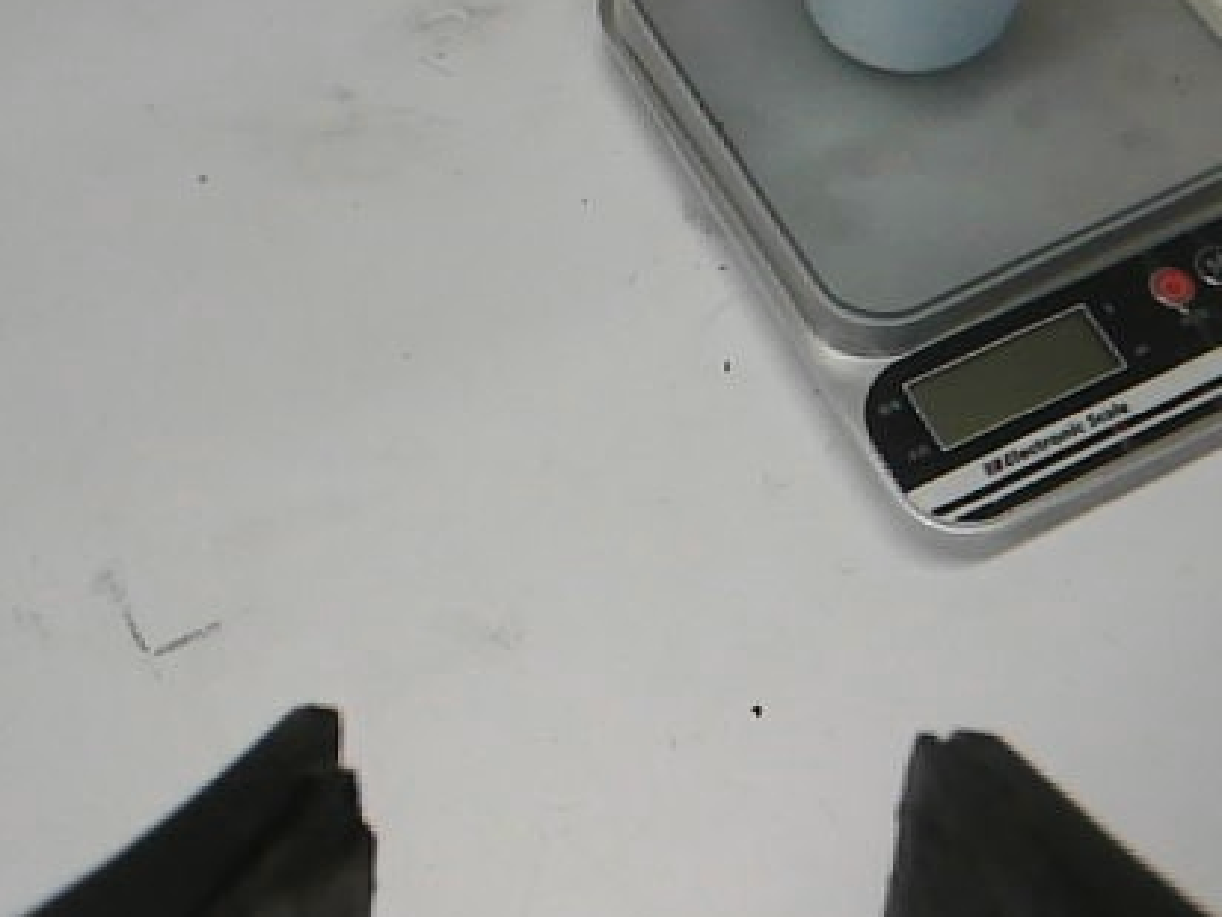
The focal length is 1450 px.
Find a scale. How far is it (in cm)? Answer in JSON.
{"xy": [1051, 265], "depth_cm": 37.2}
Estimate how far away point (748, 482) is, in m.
0.38
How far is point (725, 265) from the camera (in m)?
0.41
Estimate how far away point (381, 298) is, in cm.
40.7
